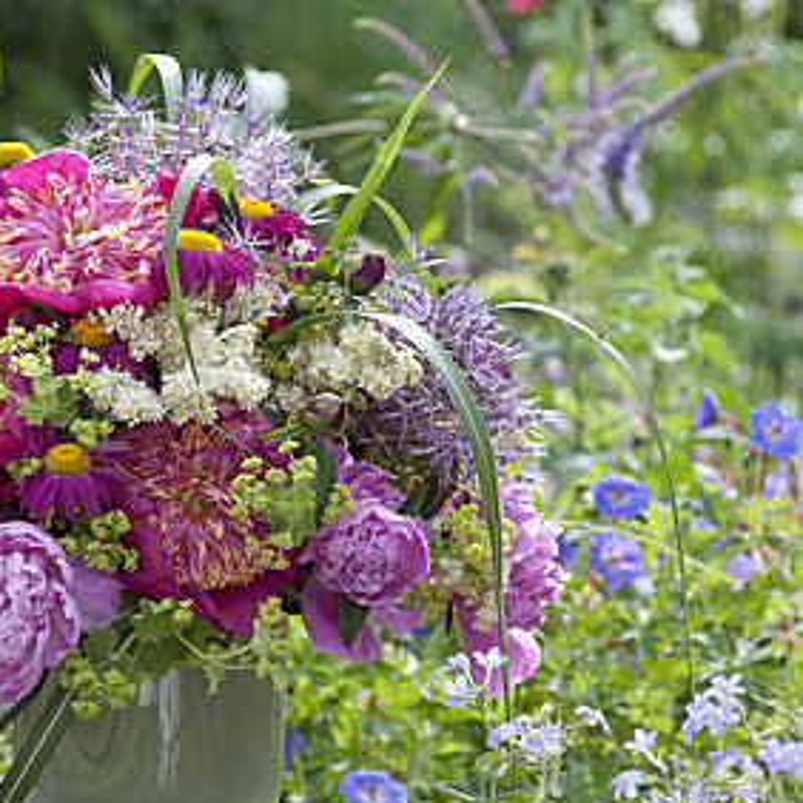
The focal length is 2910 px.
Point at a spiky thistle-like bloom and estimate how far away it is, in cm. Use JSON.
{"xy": [192, 135], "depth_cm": 157.0}
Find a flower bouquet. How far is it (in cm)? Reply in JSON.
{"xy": [132, 434], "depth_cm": 149.8}
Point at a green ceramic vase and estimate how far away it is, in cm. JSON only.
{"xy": [160, 793], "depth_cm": 156.5}
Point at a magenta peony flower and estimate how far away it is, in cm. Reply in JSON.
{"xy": [52, 240], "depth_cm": 151.2}
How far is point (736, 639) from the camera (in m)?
2.237
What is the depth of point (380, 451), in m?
1.543
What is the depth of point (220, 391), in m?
1.463
